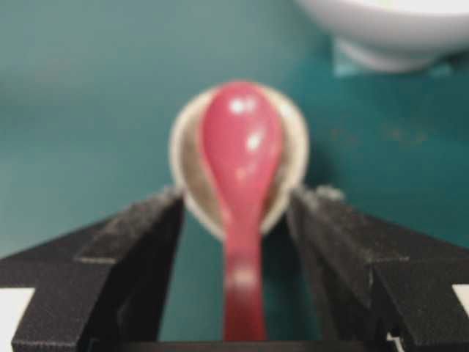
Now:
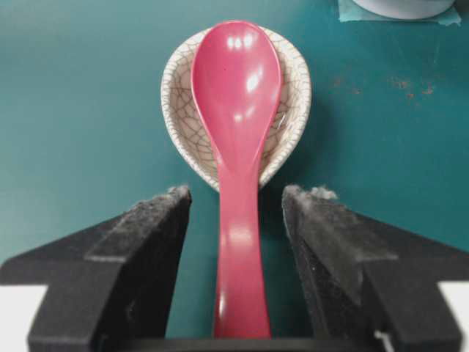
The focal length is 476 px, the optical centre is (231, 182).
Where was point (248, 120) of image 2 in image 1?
[251, 173]
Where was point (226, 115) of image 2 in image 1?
[231, 169]
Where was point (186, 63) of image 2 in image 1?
[193, 123]
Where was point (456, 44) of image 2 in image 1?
[447, 93]
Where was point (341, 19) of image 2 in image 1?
[338, 75]
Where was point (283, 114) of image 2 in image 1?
[283, 167]
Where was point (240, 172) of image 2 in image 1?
[244, 223]
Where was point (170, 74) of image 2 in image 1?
[178, 133]
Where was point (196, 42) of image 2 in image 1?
[202, 105]
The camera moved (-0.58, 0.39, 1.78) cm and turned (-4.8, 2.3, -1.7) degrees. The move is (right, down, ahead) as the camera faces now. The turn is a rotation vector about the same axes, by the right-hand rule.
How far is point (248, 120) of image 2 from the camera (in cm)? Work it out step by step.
In image 1: (251, 173)
Lens distortion: small
With the camera's turn undone = (251, 173) rotated by (4.8, -2.3, 1.7) degrees = (233, 133)
Disparity in x = 233 - 248 = -15 px
Pixels from centre = 233 - 231 = 2 px
Depth = (focal length * move right - pixels from centre * move ahead) / disparity = (476 * (-0.58) - 2 * 1.78) / (-15) = (-276.08 - 3.56) / (-15) = -279.64 / (-15) = 18.6 cm
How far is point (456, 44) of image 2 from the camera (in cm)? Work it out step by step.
In image 1: (447, 93)
Lens distortion: small
With the camera's turn undone = (447, 93) rotated by (4.8, -2.3, 1.7) degrees = (431, 59)
Disparity in x = 431 - 456 = -25 px
Pixels from centre = 431 - 231 = 200 px
Depth = (focal length * move right - pixels from centre * move ahead) / disparity = (476 * (-0.58) - 200 * 1.78) / (-25) = (-276.08 - 356) / (-25) = -632.08 / (-25) = 25.3 cm
